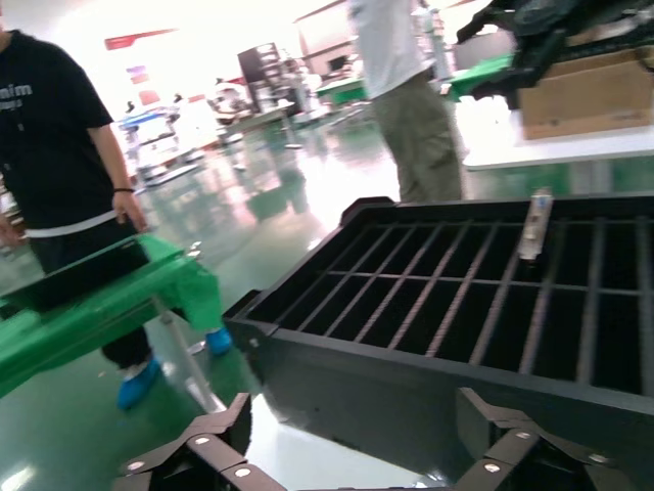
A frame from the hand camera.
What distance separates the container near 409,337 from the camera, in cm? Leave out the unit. 40.4
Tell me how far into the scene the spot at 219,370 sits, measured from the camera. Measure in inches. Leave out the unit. 73.9
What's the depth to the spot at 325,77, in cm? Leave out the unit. 712.9
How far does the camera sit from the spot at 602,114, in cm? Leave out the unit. 108.1
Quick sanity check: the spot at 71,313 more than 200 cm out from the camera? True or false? False.
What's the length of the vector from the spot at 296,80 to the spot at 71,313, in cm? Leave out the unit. 675.2
